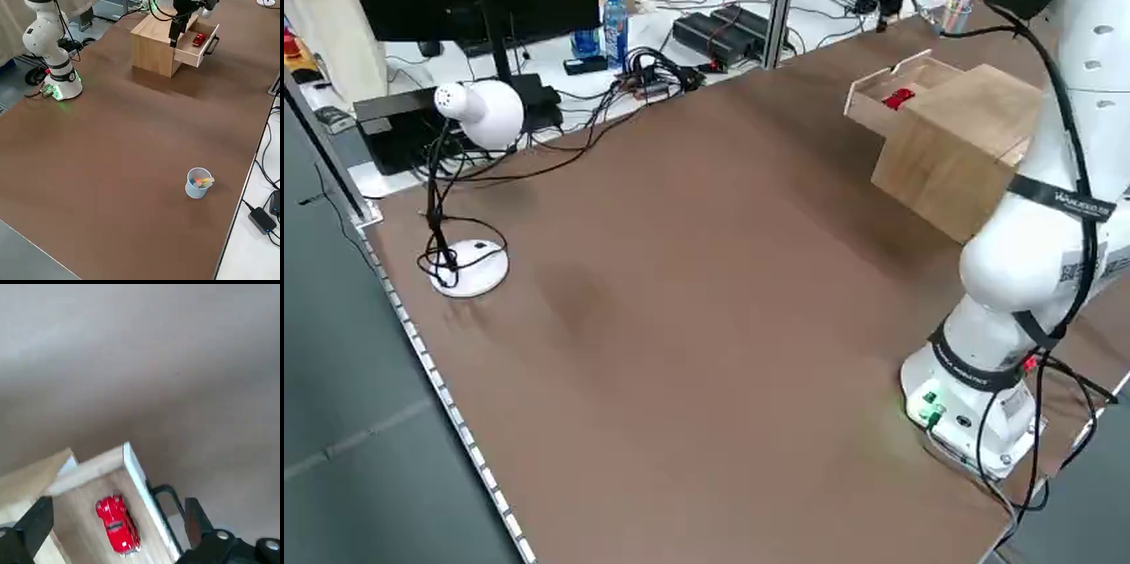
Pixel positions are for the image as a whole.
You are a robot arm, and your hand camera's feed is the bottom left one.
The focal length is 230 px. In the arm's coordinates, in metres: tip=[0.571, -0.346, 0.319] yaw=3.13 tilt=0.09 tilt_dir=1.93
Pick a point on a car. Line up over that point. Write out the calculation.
Car: pixel (119, 524)
Spot straight below the gripper: (125, 419)
Gap right in the picture: about -0.010 m
Gap up in the picture: about -0.144 m
Picture right, in the arm's axes = (cos(yaw), sin(yaw)) = (cos(3.13), sin(3.13)) = (-1.000, 0.012)
Picture up, in the arm's axes = (-sin(yaw), cos(yaw)) = (-0.012, -1.000)
Move = gap right * picture right + gap up * picture up = -0.010 * (-1.000, 0.012) + (-0.144) * (-0.012, -1.000) = (0.012, 0.144) m
Target = tip + move = (0.571, -0.346) + (0.012, 0.144) = (0.583, -0.202) m
Distance to move = sqrt(0.012^2 + 0.144^2) = 0.144 m
Lined up before moving (within 0.02 m)? 0.144 >= 0.02, so no
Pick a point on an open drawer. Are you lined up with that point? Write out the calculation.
Open drawer: pixel (87, 517)
Spot straight below the gripper: (125, 419)
Gap right in the picture: about -0.064 m
Gap up in the picture: about -0.148 m
Picture right, in the arm's axes = (cos(yaw), sin(yaw)) = (cos(3.13), sin(3.13)) = (-1.000, 0.012)
Picture up, in the arm's axes = (-sin(yaw), cos(yaw)) = (-0.012, -1.000)
Move = gap right * picture right + gap up * picture up = -0.064 * (-1.000, 0.012) + (-0.148) * (-0.012, -1.000) = (0.066, 0.147) m
Target = tip + move = (0.571, -0.346) + (0.066, 0.147) = (0.637, -0.199) m
Distance to move = sqrt(0.066^2 + 0.147^2) = 0.161 m
Lined up (within 0.02 m)? 0.161 >= 0.02, so no
